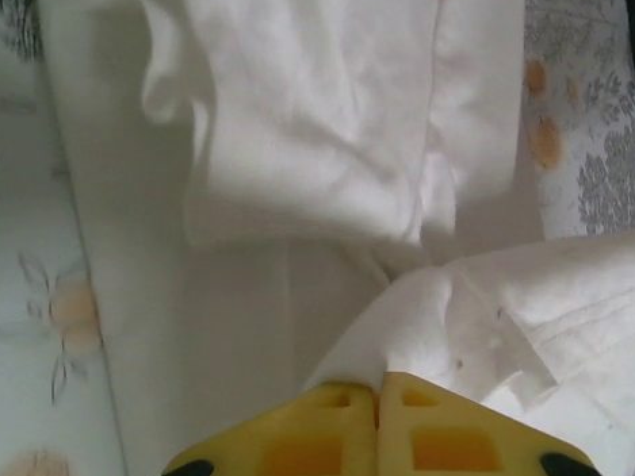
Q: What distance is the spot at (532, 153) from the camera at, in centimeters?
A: Approximately 27.9 centimeters
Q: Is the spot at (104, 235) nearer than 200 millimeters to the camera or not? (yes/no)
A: Yes
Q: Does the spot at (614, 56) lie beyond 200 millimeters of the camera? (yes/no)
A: Yes
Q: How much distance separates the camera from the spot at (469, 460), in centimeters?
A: Approximately 7.2 centimeters
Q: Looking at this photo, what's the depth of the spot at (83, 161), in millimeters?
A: Approximately 141 millimeters
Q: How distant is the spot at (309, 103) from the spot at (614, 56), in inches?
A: Approximately 12.2 inches
